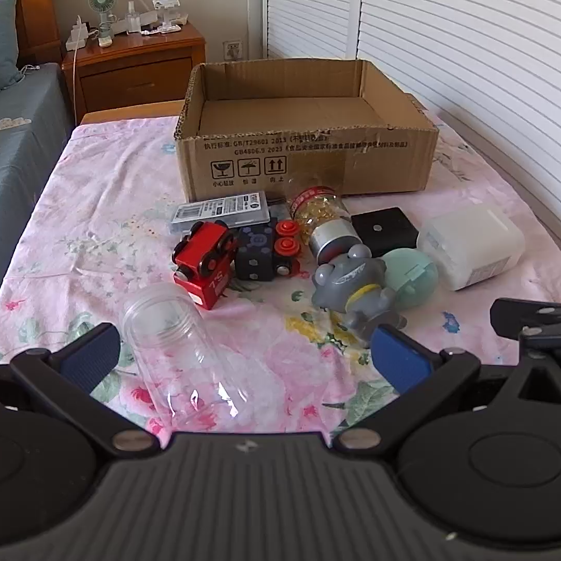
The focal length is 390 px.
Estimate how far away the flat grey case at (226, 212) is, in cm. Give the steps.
True span ≈ 8.4 cm
Edges: (170, 221), (268, 206)
Span in the image = √((268 − 170)² + (221 − 206)²) = 99 px
Distance = focal length × true span / span in the image = 390 × 8.4 / 99 = 33.1 cm
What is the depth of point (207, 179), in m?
0.353
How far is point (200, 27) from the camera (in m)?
1.454
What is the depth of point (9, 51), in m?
0.964
